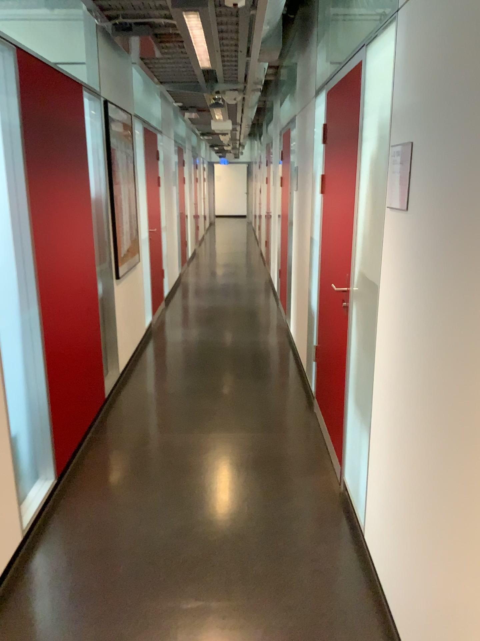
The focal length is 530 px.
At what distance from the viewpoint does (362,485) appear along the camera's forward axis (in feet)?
7.71

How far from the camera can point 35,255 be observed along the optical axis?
2562 millimetres

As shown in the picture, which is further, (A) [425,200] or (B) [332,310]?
(B) [332,310]

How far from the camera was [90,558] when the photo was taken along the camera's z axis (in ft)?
7.58

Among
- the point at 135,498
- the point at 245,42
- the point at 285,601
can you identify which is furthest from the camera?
the point at 245,42

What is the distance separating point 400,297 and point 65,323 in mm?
1865

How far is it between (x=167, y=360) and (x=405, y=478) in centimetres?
331

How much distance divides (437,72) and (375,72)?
74 cm

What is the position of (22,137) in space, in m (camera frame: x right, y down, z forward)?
(-1.00, -0.81, 2.47)

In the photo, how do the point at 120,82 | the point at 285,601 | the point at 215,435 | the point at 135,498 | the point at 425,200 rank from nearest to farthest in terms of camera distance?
the point at 425,200, the point at 285,601, the point at 135,498, the point at 215,435, the point at 120,82

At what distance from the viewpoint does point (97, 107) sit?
360cm

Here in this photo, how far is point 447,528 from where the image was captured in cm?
138

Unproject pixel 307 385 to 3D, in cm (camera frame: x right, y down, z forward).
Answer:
(50, 53, 390)

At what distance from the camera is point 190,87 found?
4348mm

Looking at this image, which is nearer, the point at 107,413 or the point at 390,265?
the point at 390,265

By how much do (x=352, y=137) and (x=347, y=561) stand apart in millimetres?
2124

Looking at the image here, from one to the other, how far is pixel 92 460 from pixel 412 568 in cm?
202

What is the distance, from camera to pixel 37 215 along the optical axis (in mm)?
2596

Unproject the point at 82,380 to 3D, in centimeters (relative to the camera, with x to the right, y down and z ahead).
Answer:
(-97, 42, 332)

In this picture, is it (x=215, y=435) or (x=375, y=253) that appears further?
(x=215, y=435)

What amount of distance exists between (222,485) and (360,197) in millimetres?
1641

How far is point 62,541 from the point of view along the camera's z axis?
2422 mm

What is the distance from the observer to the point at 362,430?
7.84 feet
